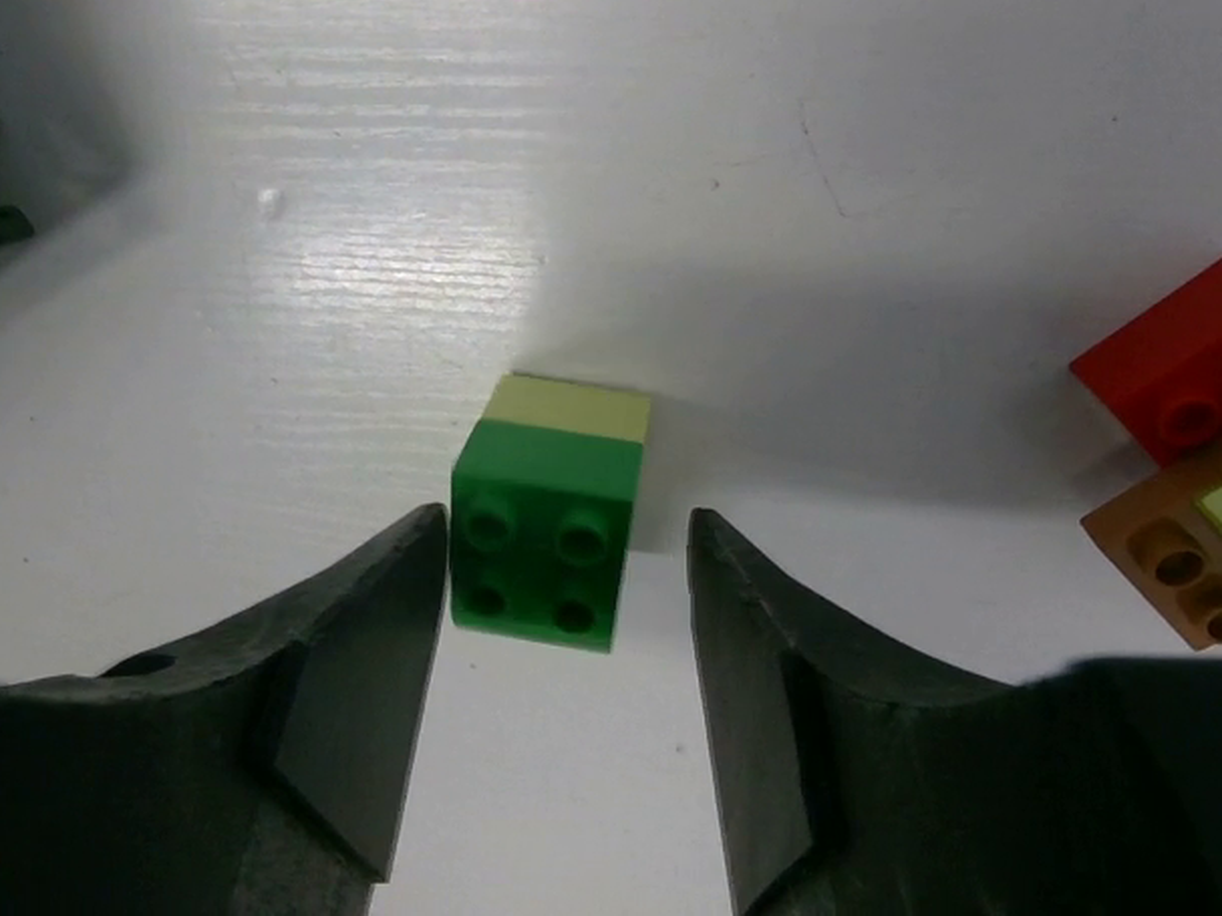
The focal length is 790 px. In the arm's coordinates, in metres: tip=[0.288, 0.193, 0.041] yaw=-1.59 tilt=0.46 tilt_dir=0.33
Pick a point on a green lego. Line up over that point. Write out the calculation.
Green lego: at (548, 544)
Where the gripper would land: (565, 526)
Error right in the picture ≈ 0.000 m
Error up in the picture ≈ 0.003 m
Picture right, in the arm's axes = (cos(yaw), sin(yaw)) = (cos(-1.59), sin(-1.59)) = (-0.019, -1.000)
Picture up, in the arm's axes = (-sin(yaw), cos(yaw)) = (1.000, -0.019)
Move = error right × picture right + error up × picture up = 0.000 × (-0.019, -1.000) + 0.003 × (1.000, -0.019) = (0.003, 0.000) m
Target = tip + move = (0.288, 0.193) + (0.003, 0.000) = (0.291, 0.193) m
Length of the move = √(0.003² + 0.000²) = 0.003 m
Lined up already (within 0.02 m)? 0.003 < 0.02, so yes
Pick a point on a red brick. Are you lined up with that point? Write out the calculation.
Red brick: at (1160, 363)
Where the gripper would land: (565, 526)
Error right in the picture ≈ 0.100 m
Error up in the picture ≈ 0.033 m
Picture right, in the arm's axes = (cos(yaw), sin(yaw)) = (cos(-1.59), sin(-1.59)) = (-0.019, -1.000)
Picture up, in the arm's axes = (-sin(yaw), cos(yaw)) = (1.000, -0.019)
Move = error right × picture right + error up × picture up = 0.100 × (-0.019, -1.000) + 0.033 × (1.000, -0.019) = (0.031, -0.101) m
Target = tip + move = (0.288, 0.193) + (0.031, -0.101) = (0.319, 0.092) m
Length of the move = √(0.031² + (-0.101)²) = 0.106 m
Lined up (within 0.02 m)? 0.106 ≥ 0.02, so no
